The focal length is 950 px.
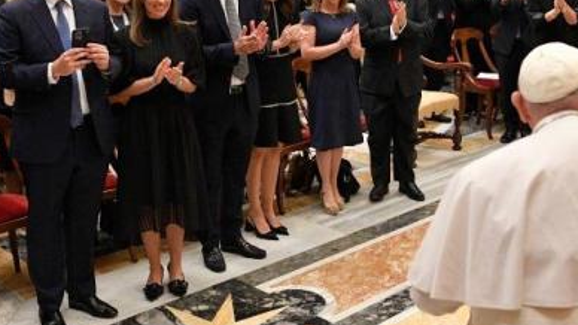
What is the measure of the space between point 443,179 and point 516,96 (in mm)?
4452

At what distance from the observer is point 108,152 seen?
4312mm

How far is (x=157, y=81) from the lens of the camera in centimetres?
428

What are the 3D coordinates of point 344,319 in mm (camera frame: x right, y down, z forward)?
(260, 726, 4433)

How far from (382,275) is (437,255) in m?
2.82

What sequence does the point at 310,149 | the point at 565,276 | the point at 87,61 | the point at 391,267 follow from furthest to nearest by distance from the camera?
the point at 310,149 → the point at 391,267 → the point at 87,61 → the point at 565,276

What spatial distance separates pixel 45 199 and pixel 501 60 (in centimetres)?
454

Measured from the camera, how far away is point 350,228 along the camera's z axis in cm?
565

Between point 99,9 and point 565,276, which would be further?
point 99,9

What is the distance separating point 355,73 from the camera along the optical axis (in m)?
5.78

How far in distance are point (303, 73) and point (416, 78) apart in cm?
123

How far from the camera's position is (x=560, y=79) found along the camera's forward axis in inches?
82.0

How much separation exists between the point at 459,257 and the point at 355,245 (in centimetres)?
325

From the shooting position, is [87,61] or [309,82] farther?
[309,82]

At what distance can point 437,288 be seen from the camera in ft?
7.05

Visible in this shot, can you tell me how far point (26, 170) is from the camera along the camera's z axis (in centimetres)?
418

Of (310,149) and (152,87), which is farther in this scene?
(310,149)

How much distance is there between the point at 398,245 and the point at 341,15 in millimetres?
1386

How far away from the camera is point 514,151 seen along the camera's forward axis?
2.10 m

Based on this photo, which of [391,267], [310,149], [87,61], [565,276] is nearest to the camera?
[565,276]

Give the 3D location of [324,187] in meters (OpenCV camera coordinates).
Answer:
(0.22, 0.15, 5.97)

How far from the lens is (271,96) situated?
17.3ft

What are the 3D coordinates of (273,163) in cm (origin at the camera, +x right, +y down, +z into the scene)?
(-9, 0, 551)
